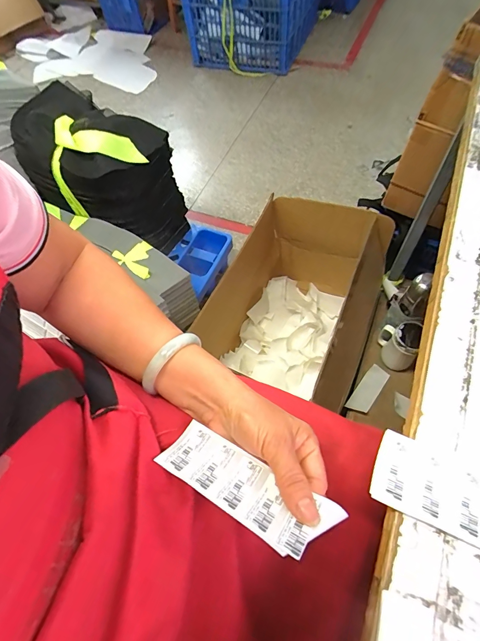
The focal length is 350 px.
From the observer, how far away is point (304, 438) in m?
0.291

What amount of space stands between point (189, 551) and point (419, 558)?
0.163 metres

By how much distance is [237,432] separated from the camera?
0.921ft

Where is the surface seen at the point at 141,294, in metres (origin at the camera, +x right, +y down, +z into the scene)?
(-0.099, -0.026, 0.347)

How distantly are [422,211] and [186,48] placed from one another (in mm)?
1952

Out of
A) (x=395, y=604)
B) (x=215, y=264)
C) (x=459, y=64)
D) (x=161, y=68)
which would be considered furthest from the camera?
(x=161, y=68)

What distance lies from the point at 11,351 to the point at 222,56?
222.1 centimetres

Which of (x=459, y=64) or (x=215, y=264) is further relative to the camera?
(x=215, y=264)

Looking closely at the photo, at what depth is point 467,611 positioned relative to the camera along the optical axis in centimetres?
22.3

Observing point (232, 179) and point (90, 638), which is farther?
point (232, 179)

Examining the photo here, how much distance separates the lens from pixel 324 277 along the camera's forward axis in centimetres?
114.6

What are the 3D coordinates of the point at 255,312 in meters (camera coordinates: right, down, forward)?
(0.050, -0.024, 1.113)

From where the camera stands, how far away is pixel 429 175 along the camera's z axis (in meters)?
0.823

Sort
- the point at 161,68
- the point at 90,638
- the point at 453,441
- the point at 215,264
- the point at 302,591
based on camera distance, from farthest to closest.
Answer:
the point at 161,68, the point at 215,264, the point at 302,591, the point at 453,441, the point at 90,638

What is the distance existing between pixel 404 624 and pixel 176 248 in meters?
1.121

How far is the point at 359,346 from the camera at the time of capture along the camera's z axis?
112.1cm

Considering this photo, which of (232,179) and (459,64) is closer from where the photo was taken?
(459,64)

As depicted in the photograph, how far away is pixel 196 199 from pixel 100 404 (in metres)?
1.345

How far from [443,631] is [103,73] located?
284.6 cm

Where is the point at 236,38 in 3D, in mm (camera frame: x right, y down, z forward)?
(-21, -1486, 1822)

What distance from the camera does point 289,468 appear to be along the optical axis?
0.839 ft

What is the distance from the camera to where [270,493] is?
0.863ft

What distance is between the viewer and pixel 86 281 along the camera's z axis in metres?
0.337
